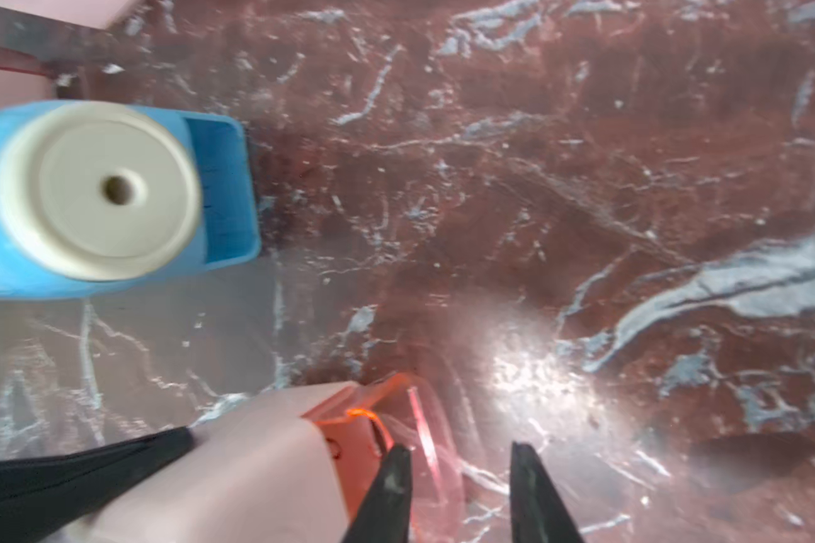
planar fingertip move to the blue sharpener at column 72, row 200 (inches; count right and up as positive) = -4, +2
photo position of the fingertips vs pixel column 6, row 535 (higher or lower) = higher
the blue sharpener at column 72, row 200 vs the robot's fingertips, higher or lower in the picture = higher
